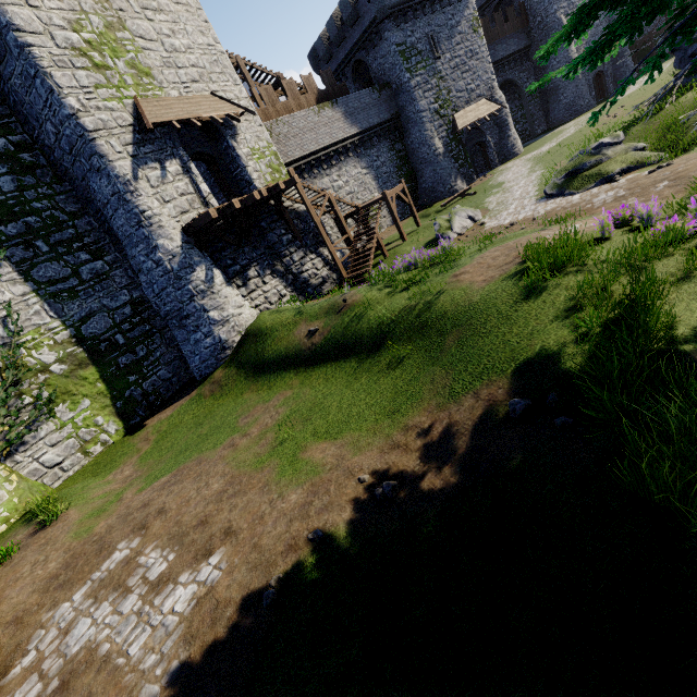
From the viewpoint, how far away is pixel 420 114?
94.8ft

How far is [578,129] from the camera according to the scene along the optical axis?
2925 centimetres

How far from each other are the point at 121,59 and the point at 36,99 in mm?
3624

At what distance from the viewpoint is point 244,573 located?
550 cm

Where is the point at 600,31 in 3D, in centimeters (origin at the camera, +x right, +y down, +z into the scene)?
(2681, -3376, 3706)

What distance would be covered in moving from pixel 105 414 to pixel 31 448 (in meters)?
2.40

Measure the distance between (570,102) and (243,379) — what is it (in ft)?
146

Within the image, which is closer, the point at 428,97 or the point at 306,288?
the point at 306,288

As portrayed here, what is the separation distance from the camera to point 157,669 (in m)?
4.75

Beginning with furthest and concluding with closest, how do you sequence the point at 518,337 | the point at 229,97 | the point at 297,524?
1. the point at 229,97
2. the point at 518,337
3. the point at 297,524

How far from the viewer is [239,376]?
552 inches

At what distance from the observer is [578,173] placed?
50.8 feet

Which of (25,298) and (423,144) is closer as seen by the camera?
(25,298)

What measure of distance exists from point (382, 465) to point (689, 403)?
434 cm

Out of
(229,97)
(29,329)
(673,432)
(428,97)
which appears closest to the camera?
(673,432)

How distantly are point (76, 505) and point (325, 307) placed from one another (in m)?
9.89

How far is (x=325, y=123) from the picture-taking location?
981 inches

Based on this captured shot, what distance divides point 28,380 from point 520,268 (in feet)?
53.6

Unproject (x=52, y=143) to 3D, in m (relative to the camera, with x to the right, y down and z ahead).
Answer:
(-11.27, -7.82, 13.28)

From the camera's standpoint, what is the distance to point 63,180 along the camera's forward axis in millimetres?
14172

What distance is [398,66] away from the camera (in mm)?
27734

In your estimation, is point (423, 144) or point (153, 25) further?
point (423, 144)

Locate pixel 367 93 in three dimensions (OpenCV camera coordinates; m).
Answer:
(1.51, -20.19, 27.55)
